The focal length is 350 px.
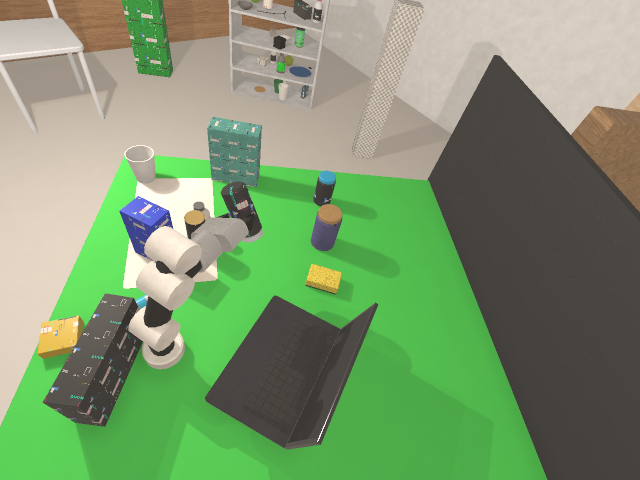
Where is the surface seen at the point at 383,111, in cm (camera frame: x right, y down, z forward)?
(41.1, -83.2, 224.2)

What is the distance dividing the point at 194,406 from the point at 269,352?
0.20m

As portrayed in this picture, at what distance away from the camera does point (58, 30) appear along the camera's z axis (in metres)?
2.02

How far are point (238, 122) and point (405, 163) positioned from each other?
5.676 feet

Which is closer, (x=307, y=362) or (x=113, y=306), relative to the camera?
(x=113, y=306)

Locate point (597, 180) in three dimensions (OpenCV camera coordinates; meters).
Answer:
(0.574, -0.123, 0.716)

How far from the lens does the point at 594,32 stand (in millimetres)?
2016

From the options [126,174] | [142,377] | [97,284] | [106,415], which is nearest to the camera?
[106,415]

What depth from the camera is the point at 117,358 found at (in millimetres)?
711

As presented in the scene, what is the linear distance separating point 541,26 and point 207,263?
2620 millimetres

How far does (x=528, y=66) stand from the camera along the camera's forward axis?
7.659 ft

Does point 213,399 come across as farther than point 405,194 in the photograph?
No

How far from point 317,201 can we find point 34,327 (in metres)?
1.26

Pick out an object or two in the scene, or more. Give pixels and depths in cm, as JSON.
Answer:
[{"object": "jar", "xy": [326, 227], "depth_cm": 101.1}, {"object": "cup", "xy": [141, 168], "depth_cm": 109.6}, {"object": "box", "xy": [234, 151], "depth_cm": 112.2}]

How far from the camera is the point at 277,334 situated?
89.0 cm

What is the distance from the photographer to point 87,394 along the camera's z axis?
24.32 inches

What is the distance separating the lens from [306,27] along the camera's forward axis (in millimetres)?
2364

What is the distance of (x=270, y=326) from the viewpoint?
900mm
